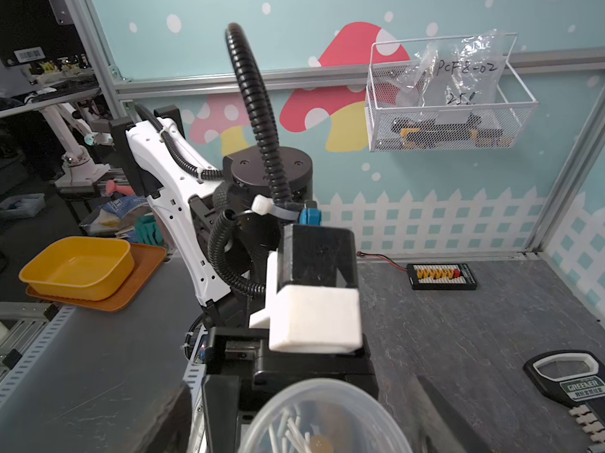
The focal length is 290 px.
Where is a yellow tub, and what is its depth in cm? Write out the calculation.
Pixel: (80, 268)
Opposite edges: (27, 263), (130, 271)
Size in the image = √((130 − 27)² + (271 − 263)²) = 103 px
Physical size ≈ 26.1 cm
Distance from the camera = focal length × physical size ÷ size in the image = 290 × 26.1 ÷ 103 = 73.5 cm
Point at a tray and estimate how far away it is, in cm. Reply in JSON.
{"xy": [148, 255], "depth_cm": 83.8}
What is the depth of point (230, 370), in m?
0.162
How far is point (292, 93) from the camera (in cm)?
62.0
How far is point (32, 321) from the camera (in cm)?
69.2
